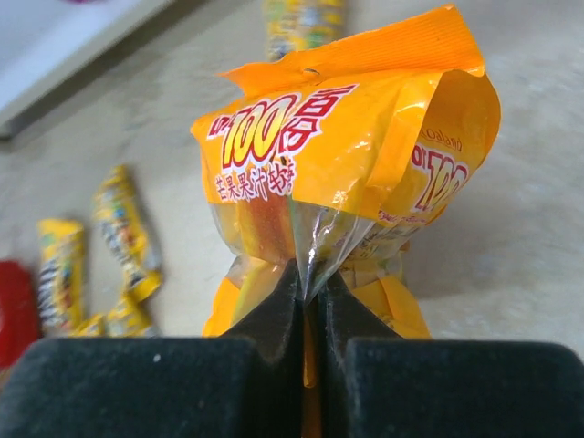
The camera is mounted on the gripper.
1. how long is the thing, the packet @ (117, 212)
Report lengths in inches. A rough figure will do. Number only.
5
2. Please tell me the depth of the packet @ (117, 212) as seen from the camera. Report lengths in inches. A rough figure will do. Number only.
14
